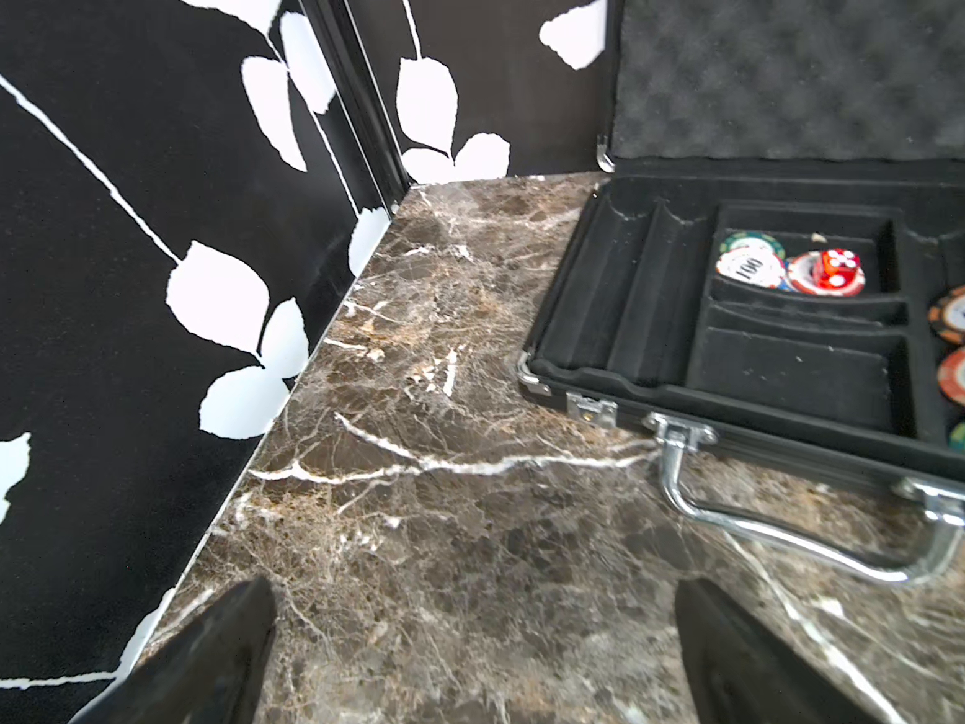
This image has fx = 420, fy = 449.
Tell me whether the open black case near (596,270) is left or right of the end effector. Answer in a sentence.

The open black case near (596,270) lies to the gripper's right.

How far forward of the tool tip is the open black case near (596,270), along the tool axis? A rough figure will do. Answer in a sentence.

Along the gripper's pointing direction, the open black case near (596,270) lies ahead of the fingertips by 25 centimeters.

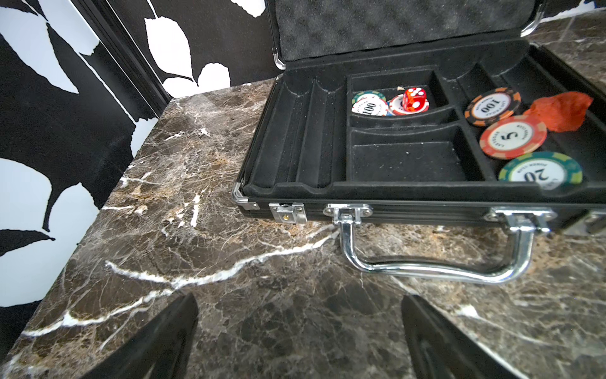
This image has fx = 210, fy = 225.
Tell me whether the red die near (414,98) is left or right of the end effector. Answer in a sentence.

The red die near (414,98) lies to the gripper's right.

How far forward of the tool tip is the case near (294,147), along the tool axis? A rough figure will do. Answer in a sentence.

Along the gripper's pointing direction, the case near (294,147) lies ahead of the fingertips by 16 centimeters.

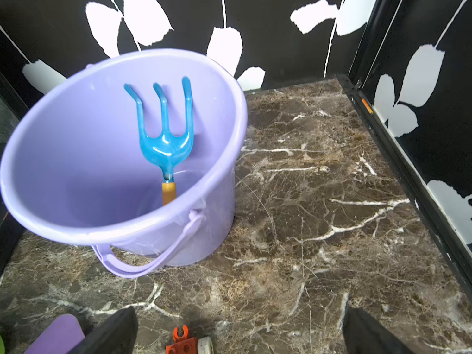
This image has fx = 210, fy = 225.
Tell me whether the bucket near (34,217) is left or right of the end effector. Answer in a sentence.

The bucket lies to the gripper's left.

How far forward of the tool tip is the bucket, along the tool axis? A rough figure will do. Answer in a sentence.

Along the gripper's pointing direction, the bucket lies ahead of the fingertips by 6 centimeters.

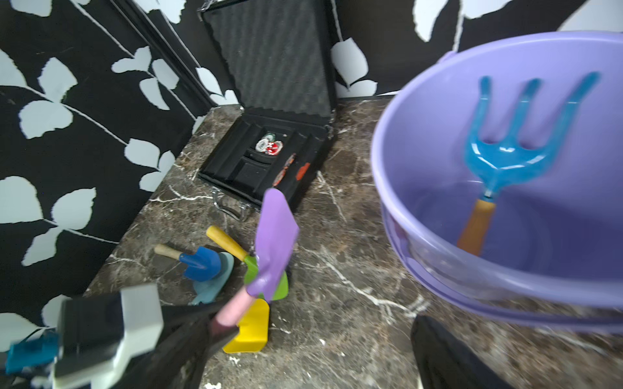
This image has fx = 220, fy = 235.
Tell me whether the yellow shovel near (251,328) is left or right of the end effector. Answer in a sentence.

The yellow shovel near (251,328) lies to the gripper's left.

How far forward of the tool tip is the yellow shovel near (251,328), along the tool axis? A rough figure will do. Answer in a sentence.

Along the gripper's pointing direction, the yellow shovel near (251,328) lies ahead of the fingertips by 15 centimeters.

